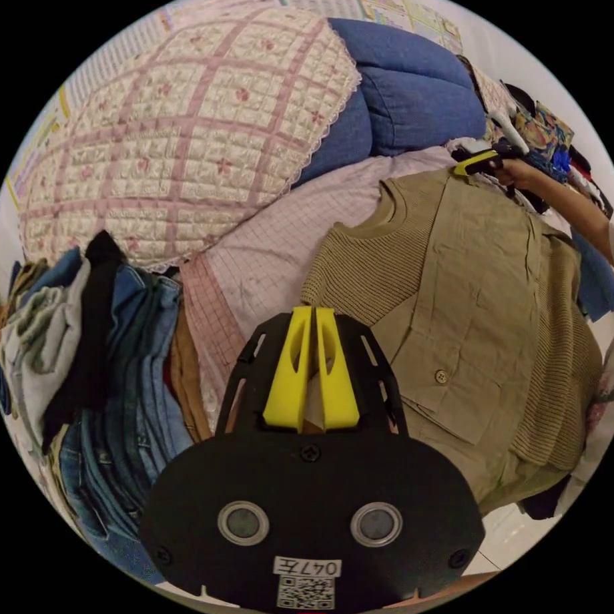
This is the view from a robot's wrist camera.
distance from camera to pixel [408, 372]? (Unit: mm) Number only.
259

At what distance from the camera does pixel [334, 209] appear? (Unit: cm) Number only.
46.6

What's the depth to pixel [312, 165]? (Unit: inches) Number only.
19.3

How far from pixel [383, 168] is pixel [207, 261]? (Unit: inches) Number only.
26.7

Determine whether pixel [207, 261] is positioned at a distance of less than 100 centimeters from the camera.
yes

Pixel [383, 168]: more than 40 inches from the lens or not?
no

